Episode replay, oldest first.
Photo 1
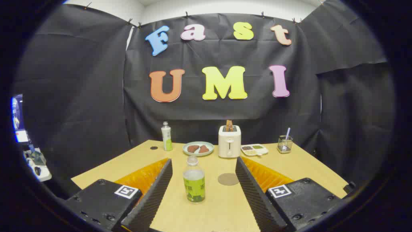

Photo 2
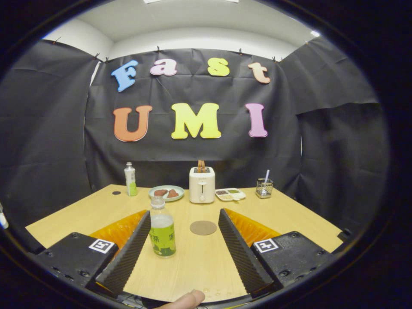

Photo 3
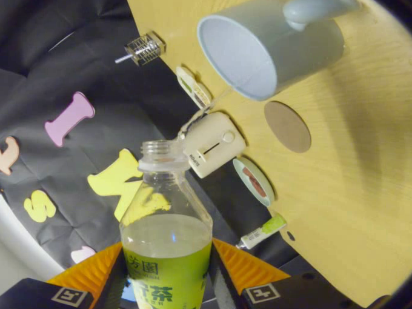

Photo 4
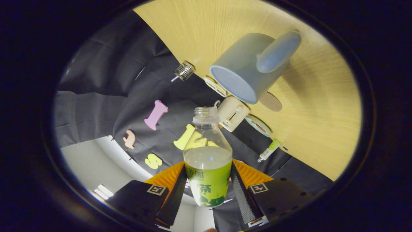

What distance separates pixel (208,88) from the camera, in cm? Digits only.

76.8

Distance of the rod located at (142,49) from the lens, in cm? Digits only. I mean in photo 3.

46.7

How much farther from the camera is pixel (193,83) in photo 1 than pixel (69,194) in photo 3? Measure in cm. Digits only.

27.3

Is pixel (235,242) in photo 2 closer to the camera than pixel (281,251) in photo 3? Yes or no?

yes

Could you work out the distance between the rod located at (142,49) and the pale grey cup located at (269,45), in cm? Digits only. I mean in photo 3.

52.8

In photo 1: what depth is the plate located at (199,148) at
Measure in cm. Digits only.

81.1

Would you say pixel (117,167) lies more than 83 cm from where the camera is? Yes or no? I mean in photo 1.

no

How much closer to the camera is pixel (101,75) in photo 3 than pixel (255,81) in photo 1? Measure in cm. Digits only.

23.1

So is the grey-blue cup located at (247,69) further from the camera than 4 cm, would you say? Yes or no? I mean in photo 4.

yes

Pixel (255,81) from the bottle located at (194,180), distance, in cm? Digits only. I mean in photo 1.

91.0

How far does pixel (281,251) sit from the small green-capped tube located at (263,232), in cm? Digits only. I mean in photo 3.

47.2

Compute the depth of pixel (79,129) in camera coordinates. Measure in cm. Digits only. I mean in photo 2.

69.3

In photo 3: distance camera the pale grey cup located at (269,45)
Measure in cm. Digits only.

7.4

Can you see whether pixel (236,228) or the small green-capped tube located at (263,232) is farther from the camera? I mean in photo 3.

pixel (236,228)

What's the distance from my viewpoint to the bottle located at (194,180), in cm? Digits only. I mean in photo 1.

30.2

